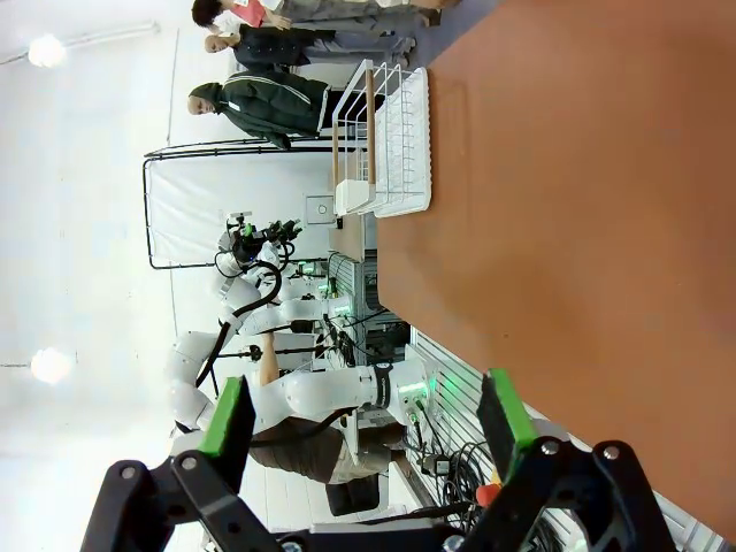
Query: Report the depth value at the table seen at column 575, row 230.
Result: 0.45 m.
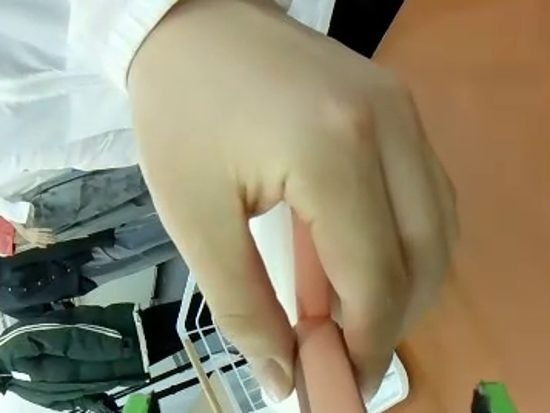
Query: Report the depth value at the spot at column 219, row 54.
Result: 0.19 m.
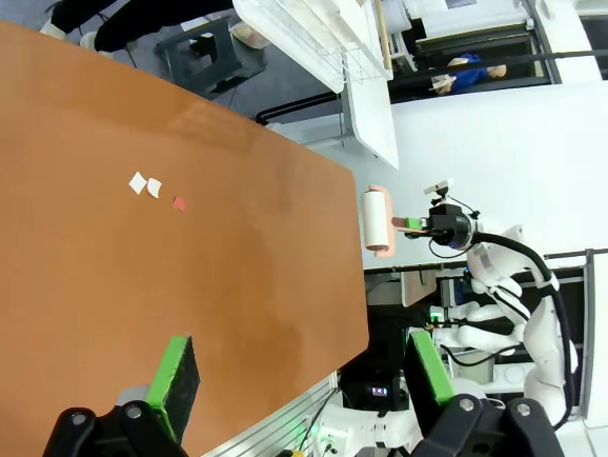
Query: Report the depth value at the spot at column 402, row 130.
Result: 2.14 m.
